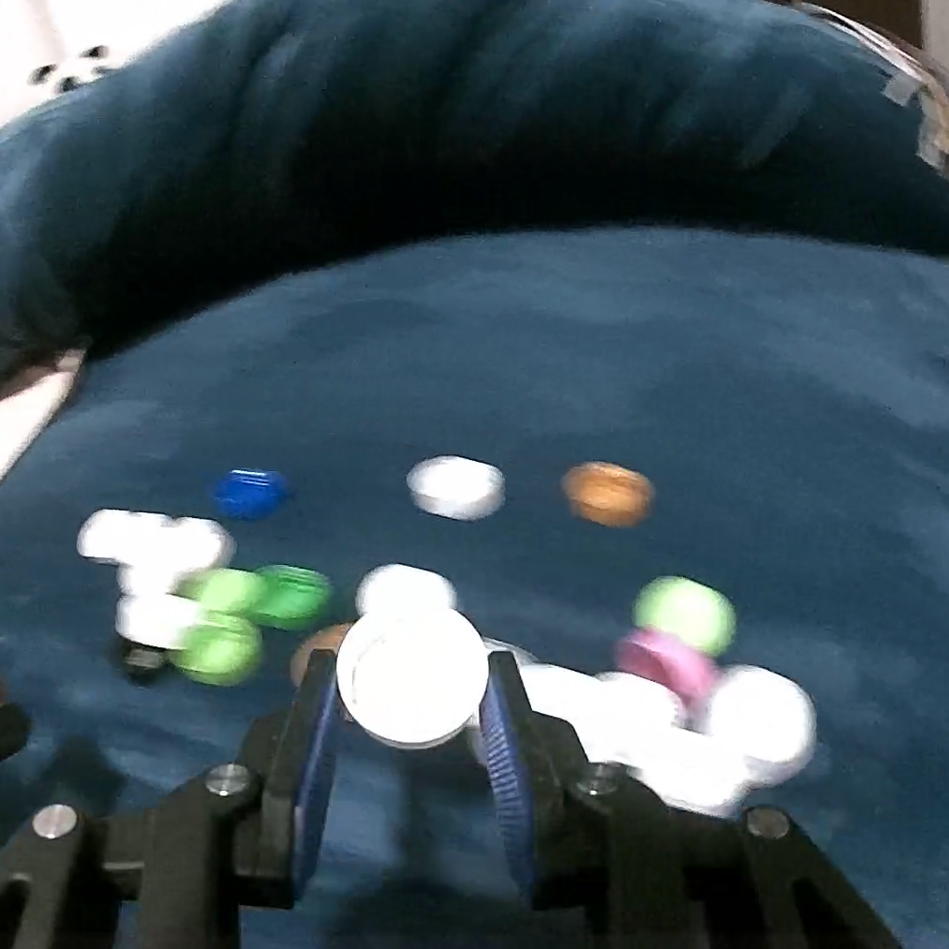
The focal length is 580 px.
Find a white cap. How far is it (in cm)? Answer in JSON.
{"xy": [414, 674], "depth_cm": 11.7}
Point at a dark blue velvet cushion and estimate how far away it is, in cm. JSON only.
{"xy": [399, 91], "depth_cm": 36.0}
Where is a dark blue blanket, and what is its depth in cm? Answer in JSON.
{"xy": [872, 442], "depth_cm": 23.8}
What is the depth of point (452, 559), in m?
0.252
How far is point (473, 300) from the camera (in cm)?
40.8
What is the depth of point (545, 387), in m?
0.323
